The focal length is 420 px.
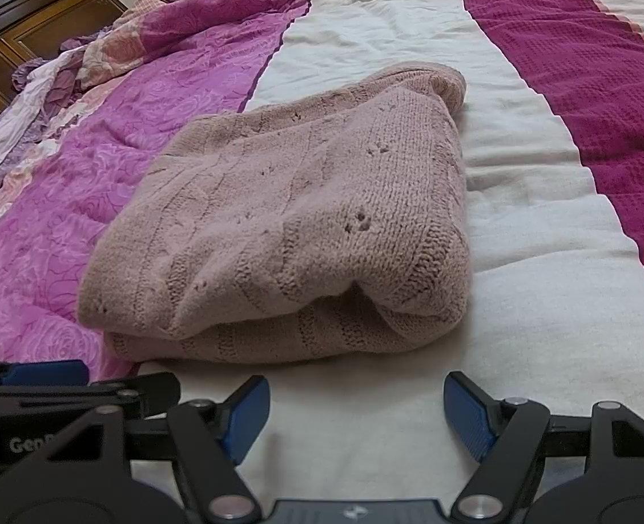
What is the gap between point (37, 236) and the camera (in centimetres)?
40.0

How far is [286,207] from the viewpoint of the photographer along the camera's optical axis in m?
0.198

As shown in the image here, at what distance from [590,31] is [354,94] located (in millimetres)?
308

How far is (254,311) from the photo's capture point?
17.3cm

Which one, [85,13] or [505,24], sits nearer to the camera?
[505,24]

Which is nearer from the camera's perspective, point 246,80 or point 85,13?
point 246,80

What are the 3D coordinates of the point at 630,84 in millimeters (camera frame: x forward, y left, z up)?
(263, -252, 154)

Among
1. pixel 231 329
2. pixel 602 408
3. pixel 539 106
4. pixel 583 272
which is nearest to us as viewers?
pixel 602 408

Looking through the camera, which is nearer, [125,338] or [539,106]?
[125,338]

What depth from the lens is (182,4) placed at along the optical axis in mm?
748

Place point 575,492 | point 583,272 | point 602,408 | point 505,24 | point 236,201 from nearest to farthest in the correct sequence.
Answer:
1. point 575,492
2. point 602,408
3. point 583,272
4. point 236,201
5. point 505,24

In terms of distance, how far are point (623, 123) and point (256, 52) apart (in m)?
0.537

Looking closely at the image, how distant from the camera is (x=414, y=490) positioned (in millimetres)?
129

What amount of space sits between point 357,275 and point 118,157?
0.432 meters

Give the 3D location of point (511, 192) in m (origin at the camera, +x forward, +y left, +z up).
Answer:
(0.223, -0.107, 0.041)

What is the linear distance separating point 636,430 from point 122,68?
1.061 meters

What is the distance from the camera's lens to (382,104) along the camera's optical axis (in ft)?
0.725

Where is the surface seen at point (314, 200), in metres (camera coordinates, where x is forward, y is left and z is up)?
(0.170, 0.003, 0.025)

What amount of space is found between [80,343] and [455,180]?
254 millimetres

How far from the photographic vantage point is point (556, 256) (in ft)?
0.553

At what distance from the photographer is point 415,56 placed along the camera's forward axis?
40.9 cm

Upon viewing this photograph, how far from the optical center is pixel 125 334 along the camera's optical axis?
20.1 centimetres

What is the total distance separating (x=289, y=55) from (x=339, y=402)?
19.33 inches
